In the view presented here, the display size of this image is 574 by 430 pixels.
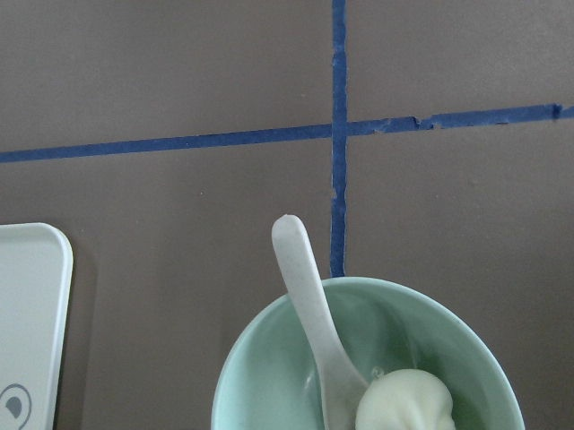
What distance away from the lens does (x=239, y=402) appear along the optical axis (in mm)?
212

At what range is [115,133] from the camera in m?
0.332

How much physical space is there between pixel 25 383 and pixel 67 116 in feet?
0.700

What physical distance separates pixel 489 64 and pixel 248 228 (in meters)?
0.187

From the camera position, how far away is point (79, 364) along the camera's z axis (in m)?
0.293

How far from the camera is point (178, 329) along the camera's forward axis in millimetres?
278

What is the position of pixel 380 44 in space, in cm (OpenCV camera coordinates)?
(6.4, -11.6, 28.5)

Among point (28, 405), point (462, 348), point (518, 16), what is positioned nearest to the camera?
point (462, 348)

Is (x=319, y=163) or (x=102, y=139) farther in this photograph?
(x=102, y=139)

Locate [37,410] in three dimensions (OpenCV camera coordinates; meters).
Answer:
(-0.176, 0.139, 0.290)

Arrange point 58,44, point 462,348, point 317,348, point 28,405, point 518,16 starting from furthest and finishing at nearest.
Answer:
point 58,44 > point 28,405 > point 518,16 > point 317,348 > point 462,348

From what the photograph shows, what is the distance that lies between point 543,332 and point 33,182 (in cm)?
38.1

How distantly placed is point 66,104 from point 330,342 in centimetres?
30.2

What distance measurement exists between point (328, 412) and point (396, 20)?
0.252 meters

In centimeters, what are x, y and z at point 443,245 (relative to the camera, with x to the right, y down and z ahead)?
(9.1, 1.8, 24.4)

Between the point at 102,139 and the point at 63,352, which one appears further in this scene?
the point at 102,139

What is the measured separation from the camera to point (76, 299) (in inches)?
12.06

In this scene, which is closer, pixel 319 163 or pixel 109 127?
pixel 319 163

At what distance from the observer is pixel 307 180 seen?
27.7 centimetres

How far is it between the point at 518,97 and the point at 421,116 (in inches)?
2.25

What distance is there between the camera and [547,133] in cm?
24.1

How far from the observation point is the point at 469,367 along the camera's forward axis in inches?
7.41

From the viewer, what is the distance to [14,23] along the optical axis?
0.400 metres
